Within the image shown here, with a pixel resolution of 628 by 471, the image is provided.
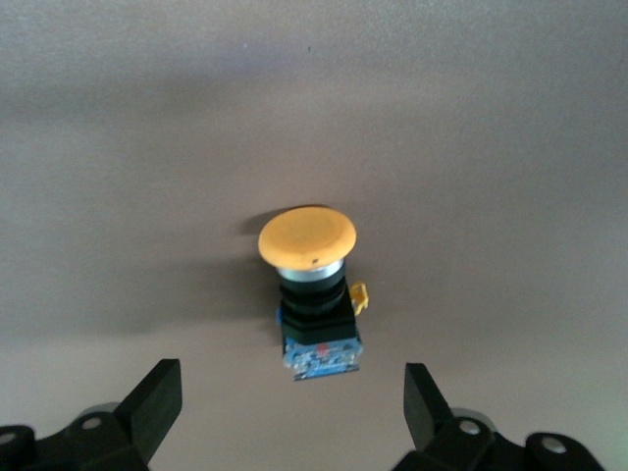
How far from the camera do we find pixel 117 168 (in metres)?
0.142

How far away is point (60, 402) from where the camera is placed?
0.203m

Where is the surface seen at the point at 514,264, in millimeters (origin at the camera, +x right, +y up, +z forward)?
(99, -12, 189)

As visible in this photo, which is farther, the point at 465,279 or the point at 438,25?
the point at 465,279

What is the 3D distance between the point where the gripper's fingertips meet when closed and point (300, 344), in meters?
0.017

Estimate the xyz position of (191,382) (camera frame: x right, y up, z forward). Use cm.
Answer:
(-6.8, -7.8, 20.6)

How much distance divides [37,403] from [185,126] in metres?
0.177

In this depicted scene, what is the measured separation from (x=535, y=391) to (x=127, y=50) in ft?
0.948

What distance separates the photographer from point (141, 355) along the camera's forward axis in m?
0.192

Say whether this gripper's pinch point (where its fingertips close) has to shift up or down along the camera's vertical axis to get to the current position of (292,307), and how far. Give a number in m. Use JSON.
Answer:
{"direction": "up", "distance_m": 0.033}

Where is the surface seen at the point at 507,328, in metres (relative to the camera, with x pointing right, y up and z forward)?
(0.108, -0.050, 0.213)

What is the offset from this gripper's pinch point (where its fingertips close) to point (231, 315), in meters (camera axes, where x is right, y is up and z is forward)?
(-0.032, 0.025, 0.022)

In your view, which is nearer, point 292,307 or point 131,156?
point 131,156

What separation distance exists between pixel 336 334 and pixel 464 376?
112 millimetres

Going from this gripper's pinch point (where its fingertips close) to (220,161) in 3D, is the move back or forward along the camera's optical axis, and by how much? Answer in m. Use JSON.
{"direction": "back", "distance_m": 0.019}

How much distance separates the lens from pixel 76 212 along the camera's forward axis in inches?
5.86

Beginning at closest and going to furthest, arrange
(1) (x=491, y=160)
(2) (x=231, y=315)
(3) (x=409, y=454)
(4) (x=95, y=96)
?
(3) (x=409, y=454), (4) (x=95, y=96), (1) (x=491, y=160), (2) (x=231, y=315)

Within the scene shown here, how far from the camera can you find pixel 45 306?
0.558 ft

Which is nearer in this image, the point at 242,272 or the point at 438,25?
the point at 438,25

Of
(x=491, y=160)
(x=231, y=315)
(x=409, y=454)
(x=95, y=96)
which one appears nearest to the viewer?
(x=409, y=454)

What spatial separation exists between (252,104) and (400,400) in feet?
0.635

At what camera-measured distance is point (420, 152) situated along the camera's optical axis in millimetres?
153

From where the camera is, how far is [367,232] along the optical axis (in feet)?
0.559

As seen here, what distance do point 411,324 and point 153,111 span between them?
15.7cm

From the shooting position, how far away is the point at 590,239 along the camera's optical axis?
187 millimetres

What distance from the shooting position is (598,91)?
0.488 ft

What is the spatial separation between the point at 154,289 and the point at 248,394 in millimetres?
87
